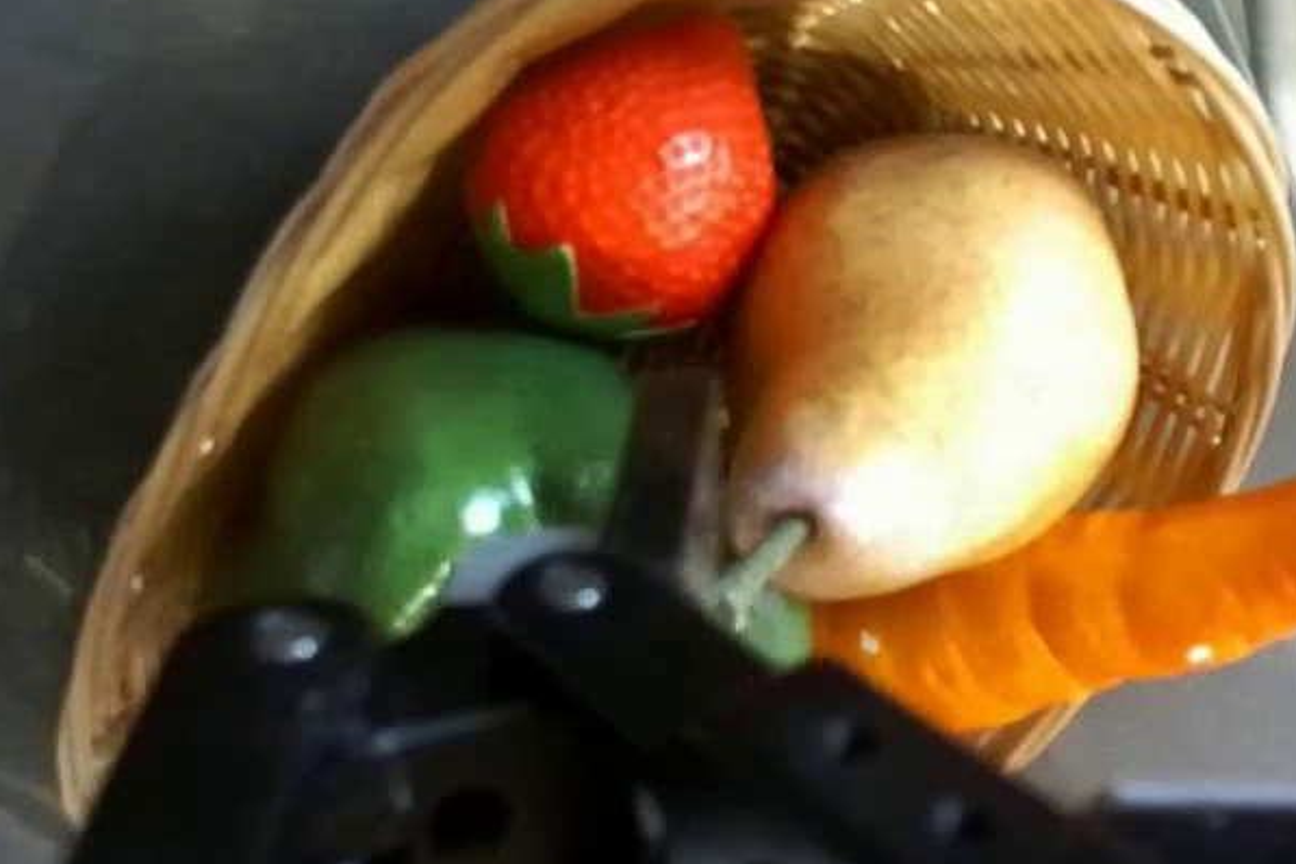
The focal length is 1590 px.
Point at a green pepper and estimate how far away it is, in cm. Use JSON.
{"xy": [456, 424], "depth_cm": 20.6}
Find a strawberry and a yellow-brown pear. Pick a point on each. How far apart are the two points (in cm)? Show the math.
Strawberry: at (621, 153), depth ≈ 21.4 cm
Yellow-brown pear: at (930, 326), depth ≈ 20.8 cm
Difference across the image ≈ 4.7 cm
Depth difference = 21.4 − 20.8 = 0.6 cm
Straight-line distance = √(difference across the image² + depth difference²) = √(4.7² + 0.6²) = 4.7 cm
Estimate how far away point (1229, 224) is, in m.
0.240
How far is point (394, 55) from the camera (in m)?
0.247
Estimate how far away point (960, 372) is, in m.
0.206
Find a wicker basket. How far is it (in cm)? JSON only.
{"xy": [938, 11], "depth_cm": 23.8}
